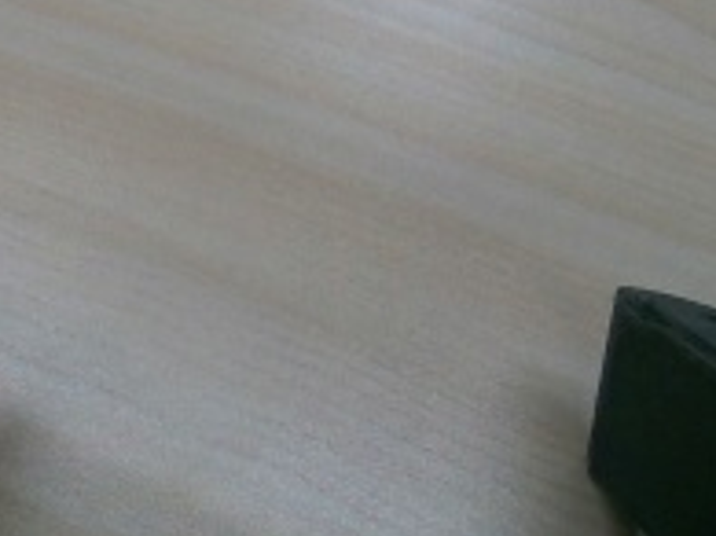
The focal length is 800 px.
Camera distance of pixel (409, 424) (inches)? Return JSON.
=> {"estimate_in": 4.3}
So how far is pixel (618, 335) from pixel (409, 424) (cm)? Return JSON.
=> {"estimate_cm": 3.1}
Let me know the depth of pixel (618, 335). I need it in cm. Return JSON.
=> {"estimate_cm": 8.8}
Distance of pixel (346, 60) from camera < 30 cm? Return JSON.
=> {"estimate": true}
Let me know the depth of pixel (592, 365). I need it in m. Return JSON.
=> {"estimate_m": 0.118}
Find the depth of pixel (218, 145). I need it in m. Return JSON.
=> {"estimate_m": 0.125}
